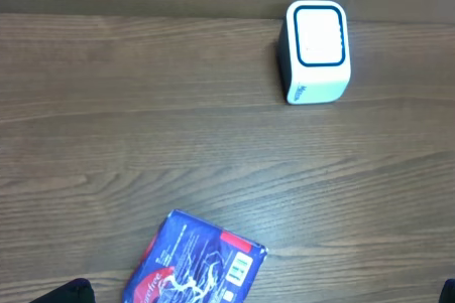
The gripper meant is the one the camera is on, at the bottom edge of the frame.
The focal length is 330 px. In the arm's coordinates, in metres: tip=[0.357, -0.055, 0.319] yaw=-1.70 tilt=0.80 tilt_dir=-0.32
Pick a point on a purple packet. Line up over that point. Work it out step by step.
Purple packet: pixel (193, 277)
Where the gripper would land: (211, 294)
Gap right in the picture ≈ -0.019 m
Gap up in the picture ≈ 0.017 m
Picture right, in the arm's axes = (cos(yaw), sin(yaw)) = (cos(-1.70), sin(-1.70)) = (-0.129, -0.992)
Picture up, in the arm's axes = (-sin(yaw), cos(yaw)) = (0.992, -0.129)
Move = gap right × picture right + gap up × picture up = -0.019 × (-0.129, -0.992) + 0.017 × (0.992, -0.129) = (0.019, 0.017) m
Goal = tip + move = (0.357, -0.055) + (0.019, 0.017) = (0.376, -0.038) m
Length of the move = √(0.019² + 0.017²) = 0.025 m
Lined up before the move (within 0.02 m)? 0.025 ≥ 0.02, so no
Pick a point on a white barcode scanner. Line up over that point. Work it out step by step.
White barcode scanner: pixel (314, 39)
Where the gripper would land: (211, 294)
Gap right in the picture ≈ 0.122 m
Gap up in the picture ≈ 0.333 m
Picture right, in the arm's axes = (cos(yaw), sin(yaw)) = (cos(-1.70), sin(-1.70)) = (-0.129, -0.992)
Picture up, in the arm's axes = (-sin(yaw), cos(yaw)) = (0.992, -0.129)
Move = gap right × picture right + gap up × picture up = 0.122 × (-0.129, -0.992) + 0.333 × (0.992, -0.129) = (0.315, -0.164) m
Goal = tip + move = (0.357, -0.055) + (0.315, -0.164) = (0.672, -0.219) m
Length of the move = √(0.315² + (-0.164)²) = 0.355 m
Lined up before the move (within 0.02 m)? 0.355 ≥ 0.02, so no
